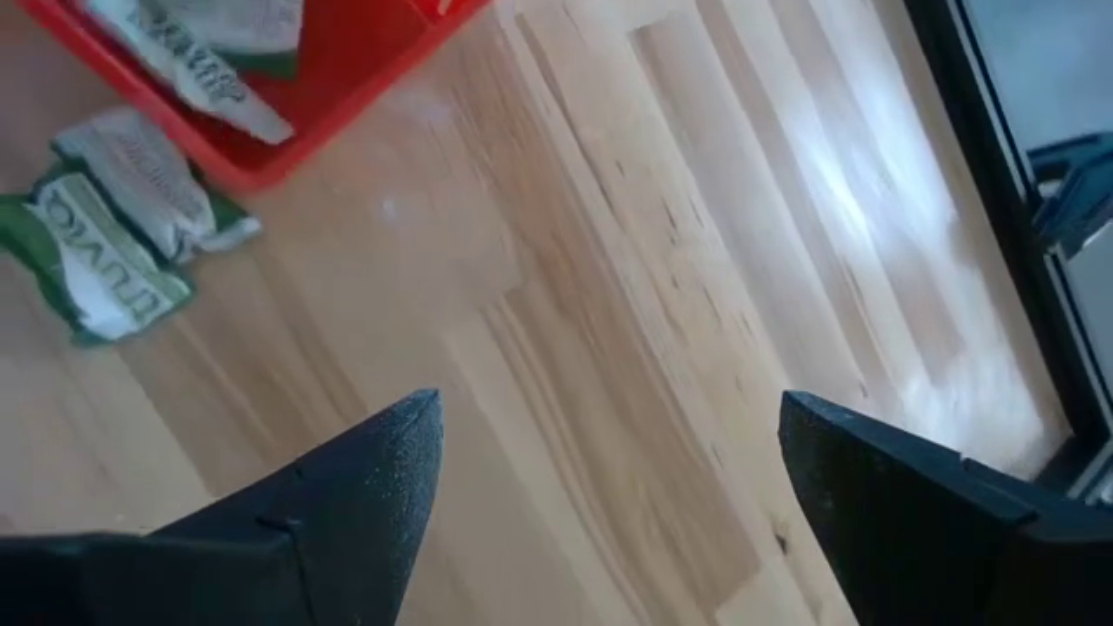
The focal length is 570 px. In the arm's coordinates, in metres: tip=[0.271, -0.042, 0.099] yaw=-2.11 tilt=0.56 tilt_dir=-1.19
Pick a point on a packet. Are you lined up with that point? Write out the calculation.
Packet: pixel (179, 211)
Where the gripper would land: (488, 384)
Gap right in the image: about -0.101 m
Gap up in the image: about 0.055 m
Image right, in the arm's axes = (cos(yaw), sin(yaw)) = (cos(-2.11), sin(-2.11)) = (-0.513, -0.858)
Image up, in the arm's axes = (-sin(yaw), cos(yaw)) = (0.858, -0.513)
Move = gap right * image right + gap up * image up = -0.101 * (-0.513, -0.858) + 0.055 * (0.858, -0.513) = (0.099, 0.058) m
Target = tip + move = (0.271, -0.042) + (0.099, 0.058) = (0.370, 0.016) m
Length of the move = sqrt(0.099^2 + 0.058^2) = 0.115 m
Lined up (within 0.02 m)? 0.115 >= 0.02, so no
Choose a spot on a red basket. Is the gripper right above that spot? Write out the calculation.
Red basket: pixel (369, 37)
Where the gripper would land: (488, 384)
Gap right in the image: about -0.047 m
Gap up in the image: about 0.125 m
Image right, in the arm's axes = (cos(yaw), sin(yaw)) = (cos(-2.11), sin(-2.11)) = (-0.513, -0.858)
Image up, in the arm's axes = (-sin(yaw), cos(yaw)) = (0.858, -0.513)
Move = gap right * image right + gap up * image up = -0.047 * (-0.513, -0.858) + 0.125 * (0.858, -0.513) = (0.131, -0.024) m
Target = tip + move = (0.271, -0.042) + (0.131, -0.024) = (0.402, -0.066) m
Length of the move = sqrt(0.131^2 + (-0.024)^2) = 0.133 m
Lined up (within 0.02 m)? 0.133 >= 0.02, so no
